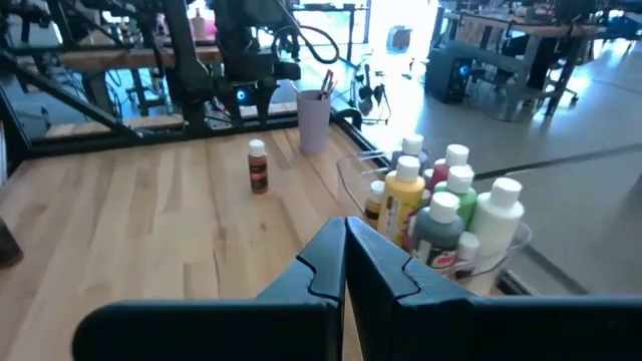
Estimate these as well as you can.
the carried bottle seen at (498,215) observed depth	14.0 inches
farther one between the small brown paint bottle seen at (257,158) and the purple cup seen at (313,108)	the purple cup
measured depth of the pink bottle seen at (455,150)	16.5 inches
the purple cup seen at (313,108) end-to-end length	5.5 inches
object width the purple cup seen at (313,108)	2.5 inches
